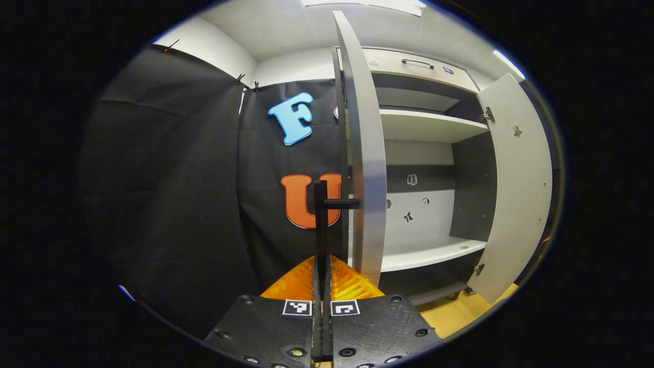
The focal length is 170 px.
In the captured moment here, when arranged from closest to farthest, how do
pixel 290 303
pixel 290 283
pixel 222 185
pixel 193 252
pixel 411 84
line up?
1. pixel 290 303
2. pixel 290 283
3. pixel 411 84
4. pixel 193 252
5. pixel 222 185

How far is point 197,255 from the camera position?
1.542 feet

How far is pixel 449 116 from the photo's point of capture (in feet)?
1.649

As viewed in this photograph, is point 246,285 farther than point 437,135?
Yes

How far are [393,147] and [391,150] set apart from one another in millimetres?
18

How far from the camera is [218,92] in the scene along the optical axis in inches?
22.30

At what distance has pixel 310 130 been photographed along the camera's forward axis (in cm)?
80.4

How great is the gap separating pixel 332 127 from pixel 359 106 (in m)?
0.745

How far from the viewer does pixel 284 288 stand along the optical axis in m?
0.083

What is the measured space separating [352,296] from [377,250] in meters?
0.050

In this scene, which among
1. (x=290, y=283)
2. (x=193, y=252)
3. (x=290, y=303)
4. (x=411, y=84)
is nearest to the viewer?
(x=290, y=303)

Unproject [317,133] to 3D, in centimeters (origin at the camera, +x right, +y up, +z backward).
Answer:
(-4.0, 31.4, -80.9)

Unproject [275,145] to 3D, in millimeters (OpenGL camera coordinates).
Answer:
(-263, 244, -808)

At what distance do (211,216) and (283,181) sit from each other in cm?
40.8

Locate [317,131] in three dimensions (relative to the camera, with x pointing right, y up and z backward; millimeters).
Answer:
(-42, 327, -808)

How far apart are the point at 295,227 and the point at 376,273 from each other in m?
0.731

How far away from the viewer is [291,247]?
0.803 meters

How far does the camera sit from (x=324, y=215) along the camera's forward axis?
0.124 metres

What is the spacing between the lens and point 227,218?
26.35 inches

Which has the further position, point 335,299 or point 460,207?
point 460,207

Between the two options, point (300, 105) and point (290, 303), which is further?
point (300, 105)

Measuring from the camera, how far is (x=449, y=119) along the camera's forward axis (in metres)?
0.314

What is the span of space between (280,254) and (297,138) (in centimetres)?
71.4
